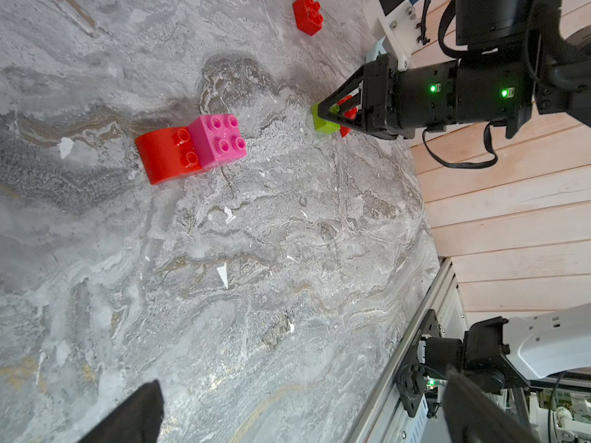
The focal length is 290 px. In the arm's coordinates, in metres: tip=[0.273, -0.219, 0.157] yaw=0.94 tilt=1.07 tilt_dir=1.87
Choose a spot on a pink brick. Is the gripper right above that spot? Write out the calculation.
Pink brick: at (217, 140)
Spot straight below the gripper: (140, 360)
Gap right in the picture ≈ 0.014 m
Gap up in the picture ≈ 0.138 m
Picture right, in the arm's axes = (cos(yaw), sin(yaw)) = (cos(0.94), sin(0.94)) = (0.590, 0.808)
Picture up, in the arm's axes = (-sin(yaw), cos(yaw)) = (-0.808, 0.590)
Move = gap right × picture right + gap up × picture up = 0.014 × (0.590, 0.808) + 0.138 × (-0.808, 0.590) = (-0.103, 0.093) m
Goal = tip + move = (0.273, -0.219) + (-0.103, 0.093) = (0.170, -0.126) m
Distance to move = √((-0.103)² + 0.093²) = 0.139 m
Lined up (within 0.02 m)? 0.139 ≥ 0.02, so no
